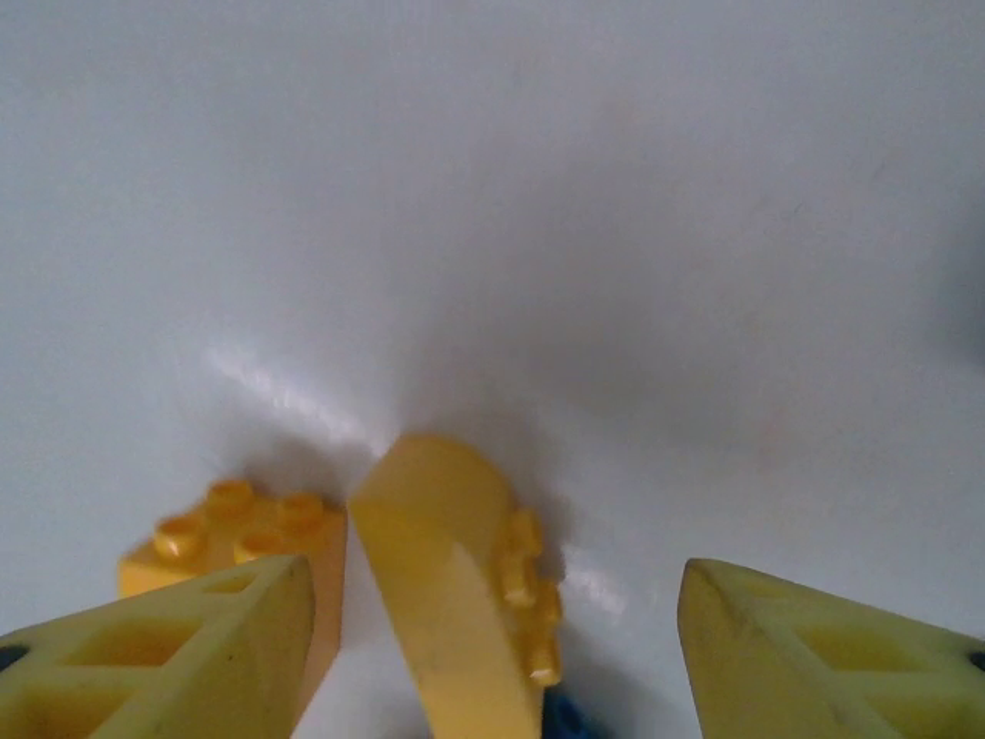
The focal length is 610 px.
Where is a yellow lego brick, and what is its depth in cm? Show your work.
Location: (450, 545)
Endpoints: (389, 617), (533, 563)
Size in pixels = √((533 − 389)² + (617 − 563)²) = 154 px
True size ≈ 2.7 cm
Distance = focal length × true size ÷ size in pixels = 610 × 2.7 ÷ 154 = 10.7 cm
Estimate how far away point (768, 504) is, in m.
0.120
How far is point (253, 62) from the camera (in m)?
0.115
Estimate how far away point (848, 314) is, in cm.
11.0
